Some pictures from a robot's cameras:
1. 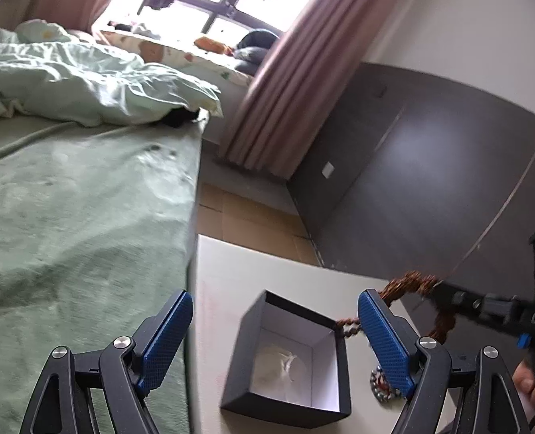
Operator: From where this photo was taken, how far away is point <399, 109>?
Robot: ~1.056 m.
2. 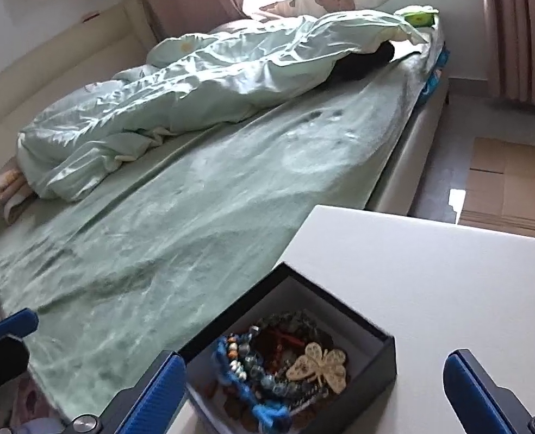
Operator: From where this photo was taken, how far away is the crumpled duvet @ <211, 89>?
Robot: ~0.703 m.
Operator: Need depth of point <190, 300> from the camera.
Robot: ~0.330 m.
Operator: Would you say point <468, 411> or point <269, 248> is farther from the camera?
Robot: Point <269, 248>.
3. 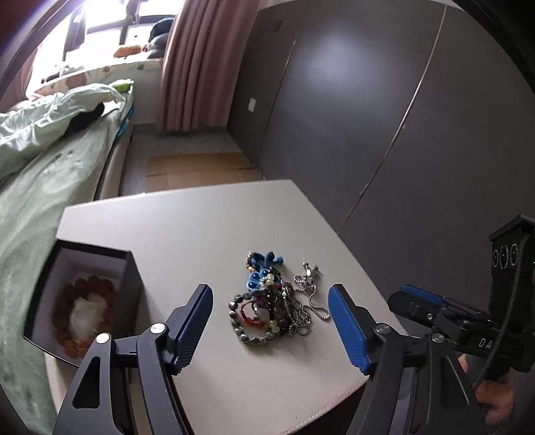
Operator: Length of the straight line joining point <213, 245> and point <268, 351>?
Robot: ~0.143 m.
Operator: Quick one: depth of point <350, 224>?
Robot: ~0.705 m.
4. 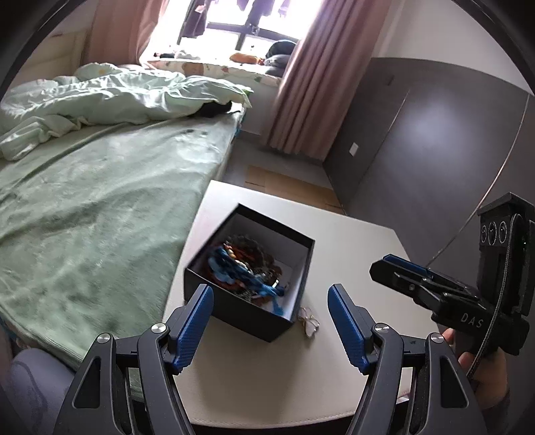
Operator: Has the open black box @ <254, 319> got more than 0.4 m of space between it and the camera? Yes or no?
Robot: No.
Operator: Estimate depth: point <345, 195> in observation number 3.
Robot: ~0.703 m.
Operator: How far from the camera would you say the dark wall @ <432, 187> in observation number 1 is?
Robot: ~0.808 m.
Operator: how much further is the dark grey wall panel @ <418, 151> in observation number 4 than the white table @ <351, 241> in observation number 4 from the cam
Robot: ~0.359 m.
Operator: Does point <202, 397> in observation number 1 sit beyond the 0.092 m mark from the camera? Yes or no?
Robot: Yes.
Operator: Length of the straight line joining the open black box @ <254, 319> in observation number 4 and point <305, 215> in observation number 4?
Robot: ~0.245 m.
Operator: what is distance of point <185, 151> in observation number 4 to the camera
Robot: ~0.428 m.
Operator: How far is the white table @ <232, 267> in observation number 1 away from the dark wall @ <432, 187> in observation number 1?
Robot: ~0.864 m.
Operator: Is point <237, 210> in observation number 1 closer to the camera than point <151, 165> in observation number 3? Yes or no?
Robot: No.
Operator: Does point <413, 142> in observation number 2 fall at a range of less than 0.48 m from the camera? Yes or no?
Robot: No.
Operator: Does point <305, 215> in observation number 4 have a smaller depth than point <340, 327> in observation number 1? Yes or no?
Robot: No.
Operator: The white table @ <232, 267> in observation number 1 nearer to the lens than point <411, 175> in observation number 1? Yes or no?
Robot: Yes.
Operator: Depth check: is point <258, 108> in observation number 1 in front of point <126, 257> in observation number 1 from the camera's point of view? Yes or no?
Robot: No.
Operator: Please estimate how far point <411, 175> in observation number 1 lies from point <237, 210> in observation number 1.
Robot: ~0.897 m.
